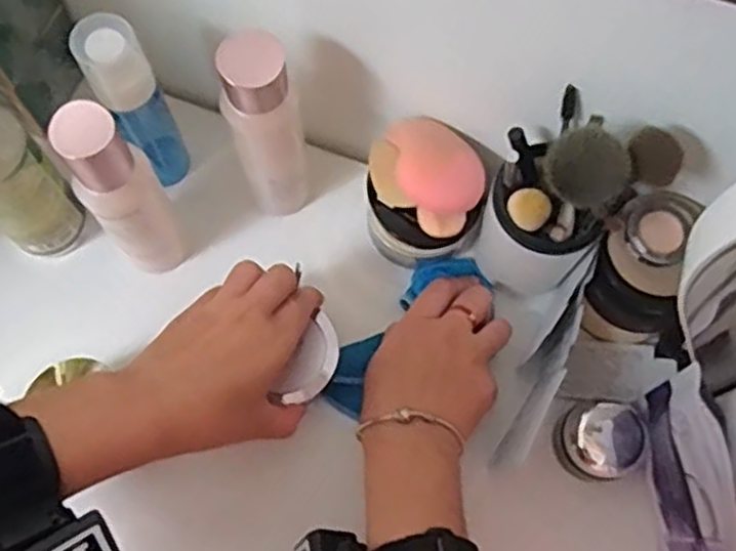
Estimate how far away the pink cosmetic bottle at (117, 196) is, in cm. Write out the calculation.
Edges: (58, 108), (183, 261)
Physical span ≈ 12.1 cm
Span in the image = sqrt((183 - 58)^2 + (261 - 108)^2) = 198 px
Focal length ≈ 770 px
Distance = focal length * physical span / span in the image = 770 * 12.1 / 198 = 47.1 cm
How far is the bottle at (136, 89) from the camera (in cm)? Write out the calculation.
Edges: (89, 14), (174, 185)
Physical span ≈ 12.5 cm
Span in the image = sqrt((174 - 89)^2 + (185 - 14)^2) = 191 px
Distance = focal length * physical span / span in the image = 770 * 12.5 / 191 = 50.4 cm
